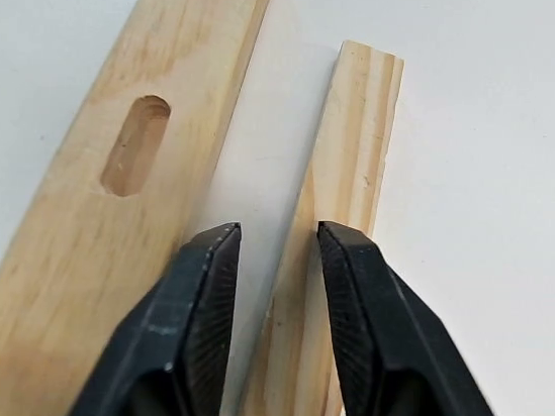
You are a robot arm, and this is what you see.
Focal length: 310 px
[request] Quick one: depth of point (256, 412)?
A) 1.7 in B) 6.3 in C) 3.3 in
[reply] C) 3.3 in
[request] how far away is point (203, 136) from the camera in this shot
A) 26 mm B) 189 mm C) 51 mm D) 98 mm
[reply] D) 98 mm
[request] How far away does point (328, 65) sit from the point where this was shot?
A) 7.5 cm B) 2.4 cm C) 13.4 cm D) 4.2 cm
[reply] C) 13.4 cm
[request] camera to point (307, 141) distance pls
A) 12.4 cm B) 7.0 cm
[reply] A) 12.4 cm
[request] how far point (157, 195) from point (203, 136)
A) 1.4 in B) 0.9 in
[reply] B) 0.9 in
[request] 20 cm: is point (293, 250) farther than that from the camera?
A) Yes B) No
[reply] B) No
